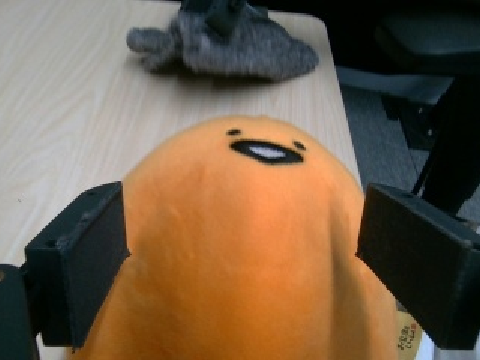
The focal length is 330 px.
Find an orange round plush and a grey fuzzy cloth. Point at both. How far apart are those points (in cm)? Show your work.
Orange round plush: at (246, 284), depth: about 8.8 cm
Grey fuzzy cloth: at (260, 53), depth: about 29.9 cm
Offset across the image: about 14.9 cm
Depth offset = 29.9 - 8.8 = 21.1 cm
Total distance = sqrt(offset across the image^2 + depth offset^2) = sqrt(14.9^2 + 21.1^2) = 25.8 cm
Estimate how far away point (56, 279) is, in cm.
6.3
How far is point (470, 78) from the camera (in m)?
0.35
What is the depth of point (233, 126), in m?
0.13
